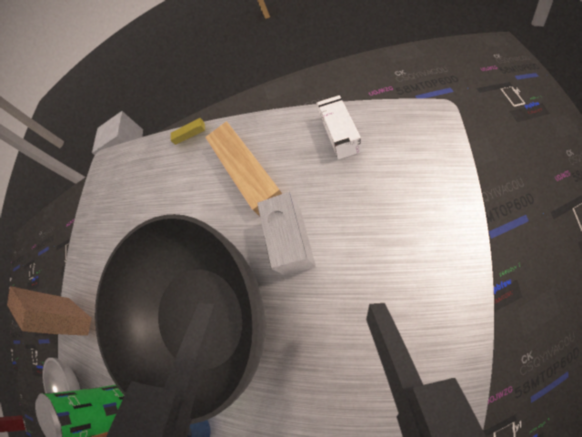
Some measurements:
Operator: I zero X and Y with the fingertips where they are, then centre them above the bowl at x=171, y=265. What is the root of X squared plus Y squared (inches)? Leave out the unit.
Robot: 5.2
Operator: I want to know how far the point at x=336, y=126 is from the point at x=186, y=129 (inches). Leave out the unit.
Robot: 8.1
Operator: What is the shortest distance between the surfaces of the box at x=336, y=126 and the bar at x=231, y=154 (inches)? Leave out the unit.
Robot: 2.8
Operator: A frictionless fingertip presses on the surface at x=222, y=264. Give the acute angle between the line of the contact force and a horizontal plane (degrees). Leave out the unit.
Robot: 50
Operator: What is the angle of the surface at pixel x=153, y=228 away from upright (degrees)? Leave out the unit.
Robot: 5
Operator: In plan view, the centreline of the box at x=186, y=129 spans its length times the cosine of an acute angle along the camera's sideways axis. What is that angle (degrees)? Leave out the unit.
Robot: 14
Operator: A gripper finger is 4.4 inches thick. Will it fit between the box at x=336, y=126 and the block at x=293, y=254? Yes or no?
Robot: No
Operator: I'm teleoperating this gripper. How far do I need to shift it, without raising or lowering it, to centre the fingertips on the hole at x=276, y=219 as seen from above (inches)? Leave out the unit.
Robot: 3.3
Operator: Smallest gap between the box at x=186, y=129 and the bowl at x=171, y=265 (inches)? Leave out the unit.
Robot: 6.0
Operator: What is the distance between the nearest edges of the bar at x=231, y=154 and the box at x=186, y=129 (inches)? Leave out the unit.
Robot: 1.4
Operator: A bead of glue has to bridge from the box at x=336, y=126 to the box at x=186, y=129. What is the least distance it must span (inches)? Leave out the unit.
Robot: 6.3
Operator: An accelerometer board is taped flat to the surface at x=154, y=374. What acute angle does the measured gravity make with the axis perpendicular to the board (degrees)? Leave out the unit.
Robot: 51
